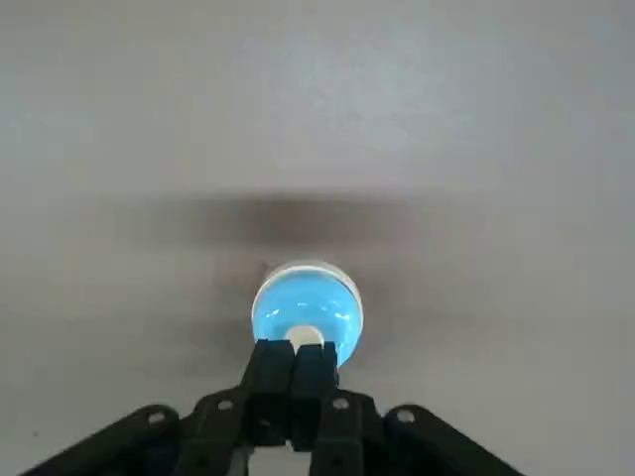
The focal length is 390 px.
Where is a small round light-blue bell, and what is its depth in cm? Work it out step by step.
Position in the image: (307, 305)
Edges: (258, 292), (362, 323)
Size in pixels = √((362 − 258)² + (323 − 292)²) = 109 px
True size ≈ 6.0 cm
Depth = focal length × true size ÷ size in pixels = 390 × 6.0 ÷ 109 = 21.5 cm
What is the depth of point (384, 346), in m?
0.23
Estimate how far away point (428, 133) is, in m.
0.20
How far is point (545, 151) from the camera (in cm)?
20.3
